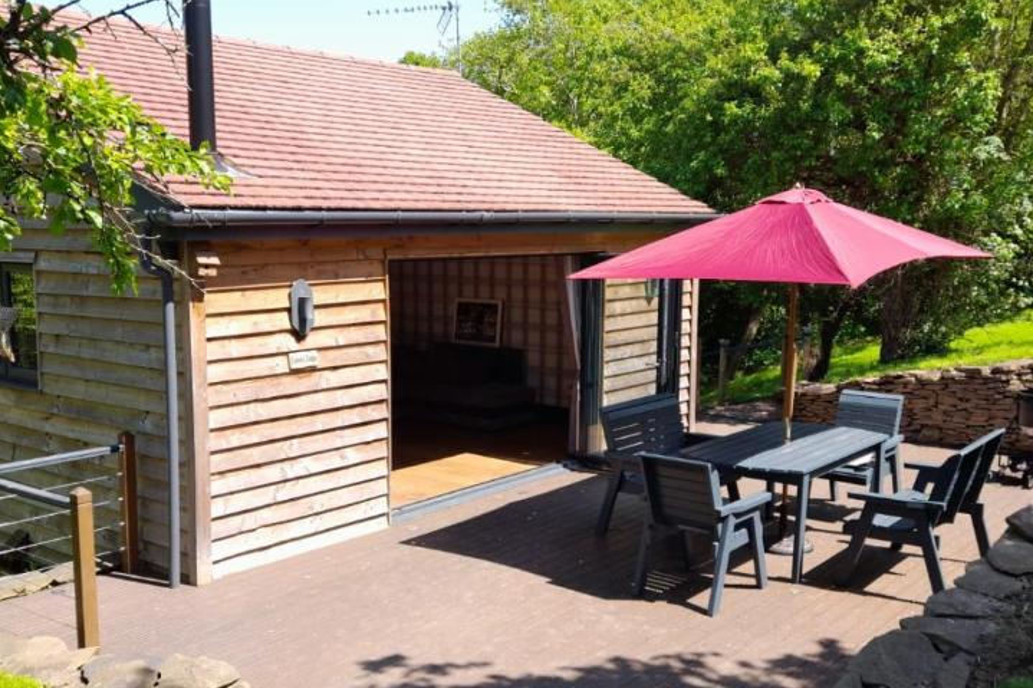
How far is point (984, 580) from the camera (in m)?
5.809
